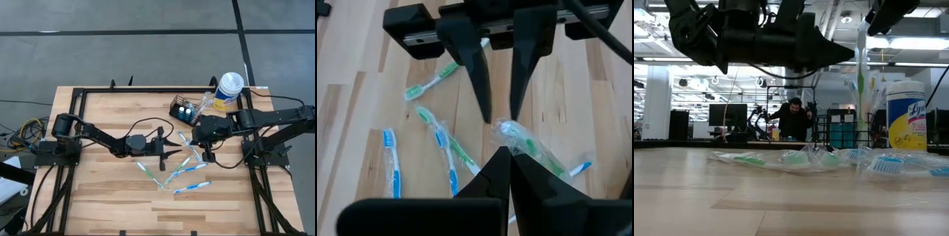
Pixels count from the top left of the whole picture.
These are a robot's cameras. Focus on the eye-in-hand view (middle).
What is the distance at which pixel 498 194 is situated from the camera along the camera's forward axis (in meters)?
0.06

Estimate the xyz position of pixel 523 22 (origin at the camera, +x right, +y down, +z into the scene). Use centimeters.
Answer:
(3.4, -6.6, 14.6)

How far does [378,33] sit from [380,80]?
9.7 cm

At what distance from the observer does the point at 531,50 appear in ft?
0.49

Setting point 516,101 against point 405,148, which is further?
point 405,148

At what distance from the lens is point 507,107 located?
1.122ft

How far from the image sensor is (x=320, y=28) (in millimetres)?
407

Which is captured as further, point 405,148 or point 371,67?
point 371,67

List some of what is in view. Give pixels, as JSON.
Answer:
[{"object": "wrapped green toothbrush", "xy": [525, 145]}]

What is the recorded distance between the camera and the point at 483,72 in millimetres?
158

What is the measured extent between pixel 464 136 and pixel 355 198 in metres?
0.18

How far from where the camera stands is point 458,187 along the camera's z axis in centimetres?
30.7

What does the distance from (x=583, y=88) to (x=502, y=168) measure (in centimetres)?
32.4

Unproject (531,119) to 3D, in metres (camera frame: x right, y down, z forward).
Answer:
(0.091, 0.003, 0.333)

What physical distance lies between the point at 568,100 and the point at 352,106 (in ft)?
1.15

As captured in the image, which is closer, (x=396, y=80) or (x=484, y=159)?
(x=484, y=159)

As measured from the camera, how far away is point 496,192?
6.2 cm

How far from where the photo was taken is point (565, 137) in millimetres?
322
